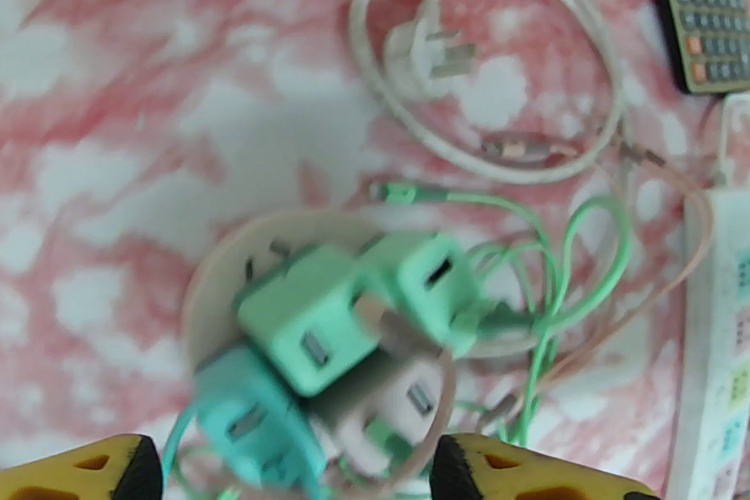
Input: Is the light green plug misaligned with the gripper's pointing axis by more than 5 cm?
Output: No
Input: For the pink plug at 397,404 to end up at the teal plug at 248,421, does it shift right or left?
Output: Left
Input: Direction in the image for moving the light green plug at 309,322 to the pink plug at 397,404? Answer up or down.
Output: Down
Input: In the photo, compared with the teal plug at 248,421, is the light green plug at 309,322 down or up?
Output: Up
